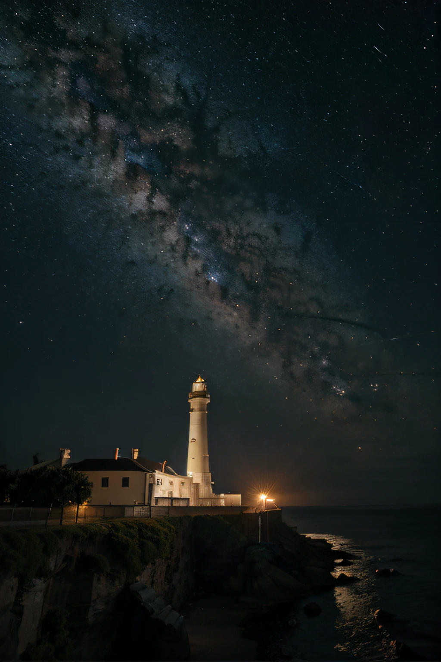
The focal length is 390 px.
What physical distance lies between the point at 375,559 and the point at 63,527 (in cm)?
6385

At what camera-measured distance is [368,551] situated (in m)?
76.8

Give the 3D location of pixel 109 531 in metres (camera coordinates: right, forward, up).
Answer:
(-6.32, 22.41, -11.35)

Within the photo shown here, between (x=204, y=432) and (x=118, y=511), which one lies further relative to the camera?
(x=204, y=432)

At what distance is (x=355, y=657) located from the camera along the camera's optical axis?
24422 millimetres

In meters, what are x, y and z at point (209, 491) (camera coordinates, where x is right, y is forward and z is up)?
(-1.62, 56.09, -22.73)

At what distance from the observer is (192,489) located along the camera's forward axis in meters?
54.7

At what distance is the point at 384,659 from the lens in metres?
24.1

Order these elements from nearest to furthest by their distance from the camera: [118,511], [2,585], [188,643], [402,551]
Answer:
1. [2,585]
2. [188,643]
3. [118,511]
4. [402,551]

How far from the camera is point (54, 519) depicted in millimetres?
28469

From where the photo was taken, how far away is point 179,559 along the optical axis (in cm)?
3356

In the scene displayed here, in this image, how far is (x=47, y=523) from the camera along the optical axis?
25172 mm

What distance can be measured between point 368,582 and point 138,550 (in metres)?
35.2

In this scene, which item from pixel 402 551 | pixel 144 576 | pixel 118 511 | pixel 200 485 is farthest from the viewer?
pixel 402 551

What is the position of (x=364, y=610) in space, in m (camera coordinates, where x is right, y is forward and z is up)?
(12.39, 33.97, -24.03)

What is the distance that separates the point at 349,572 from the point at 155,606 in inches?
1620

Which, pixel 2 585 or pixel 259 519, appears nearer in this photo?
pixel 2 585

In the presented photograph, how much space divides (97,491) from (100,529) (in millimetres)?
25076

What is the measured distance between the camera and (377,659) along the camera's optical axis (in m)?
24.2

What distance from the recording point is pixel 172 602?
30.3 meters

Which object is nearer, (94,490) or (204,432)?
(94,490)

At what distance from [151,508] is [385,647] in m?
21.6

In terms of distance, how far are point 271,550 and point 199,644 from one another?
1741 centimetres
